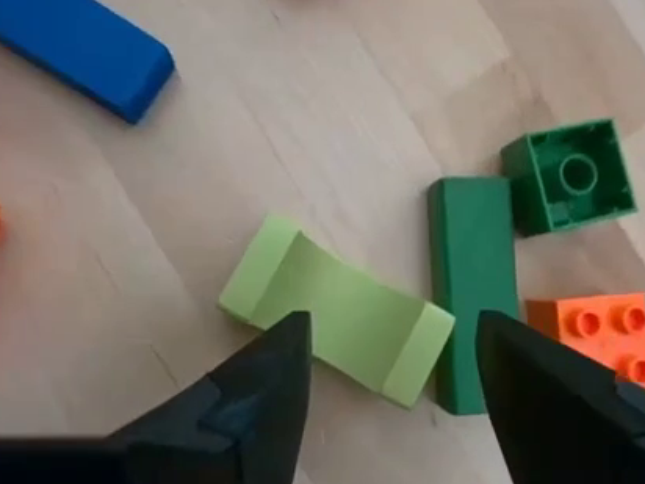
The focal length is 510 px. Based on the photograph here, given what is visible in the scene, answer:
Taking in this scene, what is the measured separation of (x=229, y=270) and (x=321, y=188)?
0.040m

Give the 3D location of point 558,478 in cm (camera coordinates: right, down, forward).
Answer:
(3.6, 3.6, 7.4)

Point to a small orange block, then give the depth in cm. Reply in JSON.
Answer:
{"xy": [595, 337], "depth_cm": 15.1}

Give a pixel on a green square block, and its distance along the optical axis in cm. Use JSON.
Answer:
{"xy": [570, 176], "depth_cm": 16.3}

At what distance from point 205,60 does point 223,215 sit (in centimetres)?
5.2

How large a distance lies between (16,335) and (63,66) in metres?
0.082

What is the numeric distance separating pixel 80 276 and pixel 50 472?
138 millimetres

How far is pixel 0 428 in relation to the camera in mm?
155

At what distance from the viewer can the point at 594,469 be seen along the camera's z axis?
0.065 metres

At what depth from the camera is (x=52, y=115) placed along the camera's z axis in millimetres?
166

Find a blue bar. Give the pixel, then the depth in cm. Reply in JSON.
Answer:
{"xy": [38, 32], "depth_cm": 15.5}

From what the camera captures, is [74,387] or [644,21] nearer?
[74,387]

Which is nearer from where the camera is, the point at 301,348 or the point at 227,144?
the point at 301,348

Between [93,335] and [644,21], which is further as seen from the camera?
[644,21]

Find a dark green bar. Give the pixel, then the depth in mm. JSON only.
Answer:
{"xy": [468, 288], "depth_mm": 157}

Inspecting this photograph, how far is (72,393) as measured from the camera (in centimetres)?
15.8

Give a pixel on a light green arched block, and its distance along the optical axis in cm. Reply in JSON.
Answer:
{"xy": [338, 314], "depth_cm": 15.8}

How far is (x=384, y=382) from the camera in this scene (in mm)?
140

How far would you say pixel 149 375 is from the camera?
160 mm

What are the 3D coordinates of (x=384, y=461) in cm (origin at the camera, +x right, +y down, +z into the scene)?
(2.0, 7.2, 16.4)

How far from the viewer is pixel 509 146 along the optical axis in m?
0.165

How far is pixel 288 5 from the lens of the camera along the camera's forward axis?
177 mm
